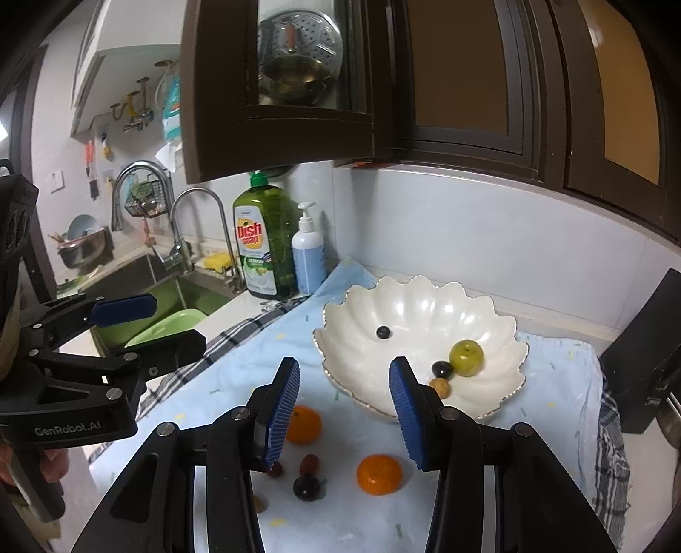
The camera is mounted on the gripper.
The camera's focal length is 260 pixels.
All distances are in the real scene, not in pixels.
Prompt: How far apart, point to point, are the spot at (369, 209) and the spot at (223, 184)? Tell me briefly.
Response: 16.2 inches

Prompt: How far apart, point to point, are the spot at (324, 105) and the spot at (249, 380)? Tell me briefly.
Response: 17.9 inches

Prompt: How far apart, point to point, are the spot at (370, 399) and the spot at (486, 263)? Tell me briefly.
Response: 11.1 inches

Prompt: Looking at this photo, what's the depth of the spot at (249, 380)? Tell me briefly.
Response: Around 13.2 inches.

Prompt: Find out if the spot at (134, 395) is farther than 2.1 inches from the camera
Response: Yes

